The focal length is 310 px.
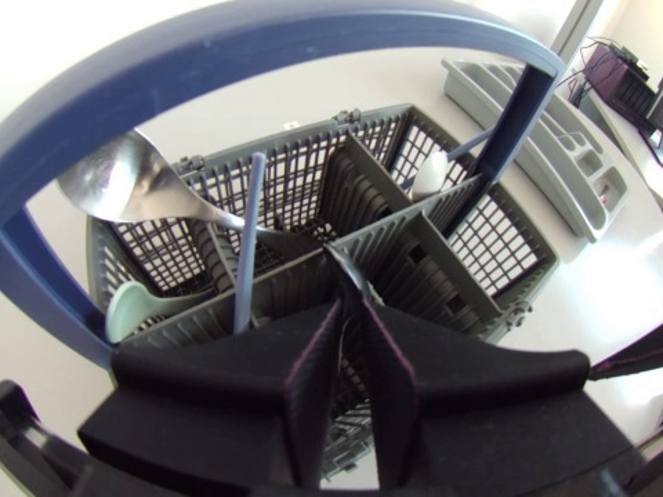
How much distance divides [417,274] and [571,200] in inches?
11.87

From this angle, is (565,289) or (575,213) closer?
(565,289)

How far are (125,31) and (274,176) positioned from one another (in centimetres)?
44.4

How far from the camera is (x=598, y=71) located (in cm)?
74.4

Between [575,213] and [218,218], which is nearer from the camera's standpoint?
[218,218]

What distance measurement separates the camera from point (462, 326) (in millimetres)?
156

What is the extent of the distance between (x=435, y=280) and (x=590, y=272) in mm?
313

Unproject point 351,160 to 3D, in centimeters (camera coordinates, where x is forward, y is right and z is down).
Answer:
(19.0, 1.2, -5.5)

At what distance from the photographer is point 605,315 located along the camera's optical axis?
0.274m

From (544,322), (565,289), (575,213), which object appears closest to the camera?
(544,322)

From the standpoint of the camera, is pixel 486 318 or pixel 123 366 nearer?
pixel 123 366

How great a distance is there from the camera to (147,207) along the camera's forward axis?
4.49 inches

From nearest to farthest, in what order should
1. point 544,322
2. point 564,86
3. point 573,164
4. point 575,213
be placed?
point 544,322 < point 575,213 < point 573,164 < point 564,86

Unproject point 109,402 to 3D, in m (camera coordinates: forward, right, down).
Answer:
(0.037, -0.036, 0.026)

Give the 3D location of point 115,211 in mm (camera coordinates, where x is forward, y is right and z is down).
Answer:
(104, -87, -13)

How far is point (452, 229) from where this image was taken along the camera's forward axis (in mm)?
193

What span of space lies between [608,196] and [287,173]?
1.891 ft

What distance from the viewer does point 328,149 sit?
191 mm

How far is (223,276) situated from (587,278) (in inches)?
16.03

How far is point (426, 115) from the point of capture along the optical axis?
0.633 feet

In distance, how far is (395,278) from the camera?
0.180 metres

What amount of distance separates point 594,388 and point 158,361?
15.13 inches

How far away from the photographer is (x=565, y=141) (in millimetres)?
393
